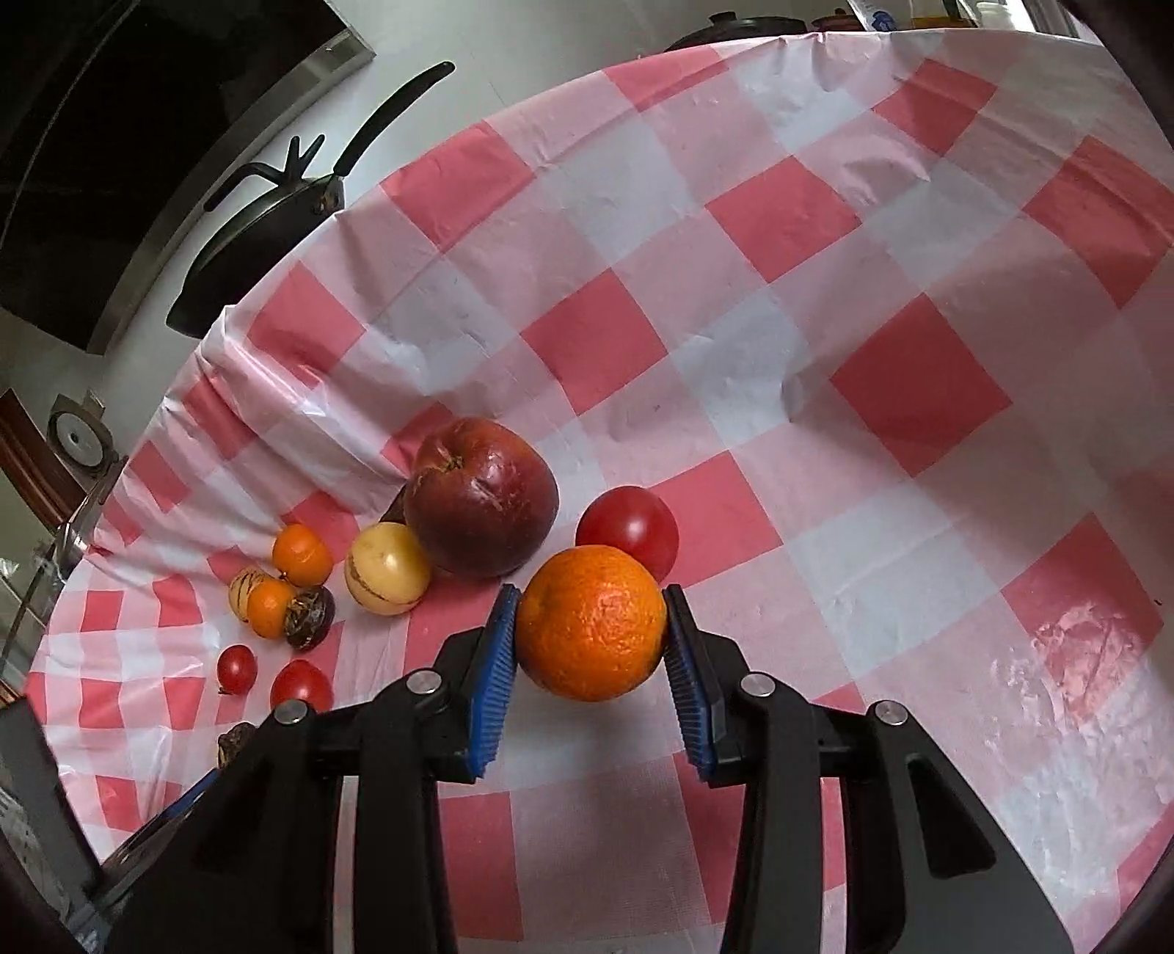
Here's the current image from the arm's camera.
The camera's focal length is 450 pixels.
Is it correct to say that the big red apple at pixel <483, 494> sits nearer to the camera than the orange at pixel <588, 637>? Answer: No
To make the big red apple at pixel <483, 494> as far from the camera as the orange at pixel <588, 637>, which way would the big red apple at pixel <483, 494> need to move, toward the camera or away from the camera? Answer: Toward the camera
